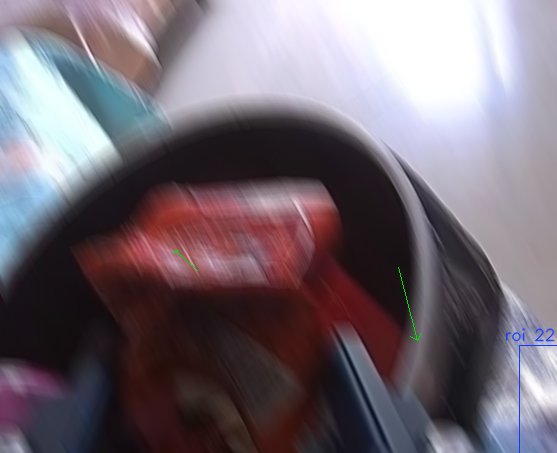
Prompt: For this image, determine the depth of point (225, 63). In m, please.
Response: 1.365 m.

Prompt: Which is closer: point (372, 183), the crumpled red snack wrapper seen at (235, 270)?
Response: The crumpled red snack wrapper seen at (235, 270).

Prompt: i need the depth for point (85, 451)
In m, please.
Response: 0.083 m.

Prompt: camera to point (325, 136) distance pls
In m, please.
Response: 0.205 m.

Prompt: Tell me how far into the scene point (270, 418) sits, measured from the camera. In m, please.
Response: 0.121 m.

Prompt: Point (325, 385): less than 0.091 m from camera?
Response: No.

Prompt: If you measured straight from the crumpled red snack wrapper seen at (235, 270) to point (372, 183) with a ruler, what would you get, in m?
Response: 0.079 m.

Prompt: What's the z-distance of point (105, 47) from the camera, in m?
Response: 1.218 m.

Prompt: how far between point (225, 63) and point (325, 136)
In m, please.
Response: 1.236 m.

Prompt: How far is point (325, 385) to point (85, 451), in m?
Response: 0.057 m.

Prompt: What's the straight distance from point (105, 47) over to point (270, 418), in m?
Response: 1.275 m.

